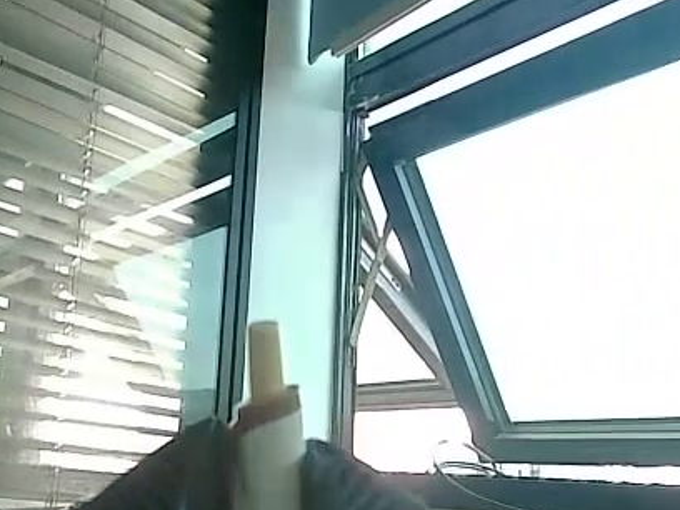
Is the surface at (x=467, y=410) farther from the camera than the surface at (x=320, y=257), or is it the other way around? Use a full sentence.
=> Of the surface at (x=467, y=410) and the surface at (x=320, y=257), the one farther from the camera is the surface at (x=467, y=410).
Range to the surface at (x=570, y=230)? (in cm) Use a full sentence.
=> The depth at the surface at (x=570, y=230) is 83.5 centimetres.
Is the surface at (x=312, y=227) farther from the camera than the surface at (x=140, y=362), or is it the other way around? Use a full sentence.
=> As for the surface at (x=312, y=227) and the surface at (x=140, y=362), the farther away is the surface at (x=312, y=227).
